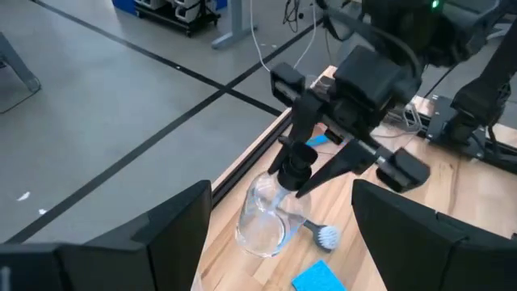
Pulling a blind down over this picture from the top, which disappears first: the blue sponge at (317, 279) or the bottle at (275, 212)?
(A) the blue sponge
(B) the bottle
(B) the bottle
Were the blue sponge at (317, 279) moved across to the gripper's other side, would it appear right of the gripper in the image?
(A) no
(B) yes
(A) no
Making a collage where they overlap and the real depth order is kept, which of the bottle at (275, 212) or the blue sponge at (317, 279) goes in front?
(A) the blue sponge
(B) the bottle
(B) the bottle
